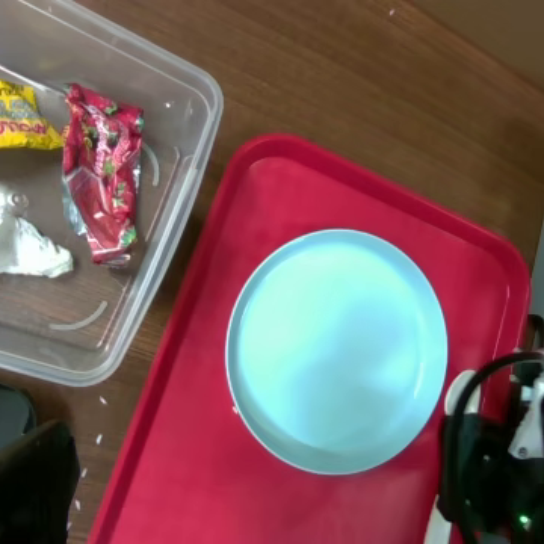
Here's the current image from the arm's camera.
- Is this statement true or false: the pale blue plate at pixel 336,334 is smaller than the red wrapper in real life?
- false
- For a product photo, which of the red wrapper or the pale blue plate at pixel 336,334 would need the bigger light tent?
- the pale blue plate
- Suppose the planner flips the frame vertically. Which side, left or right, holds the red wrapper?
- left
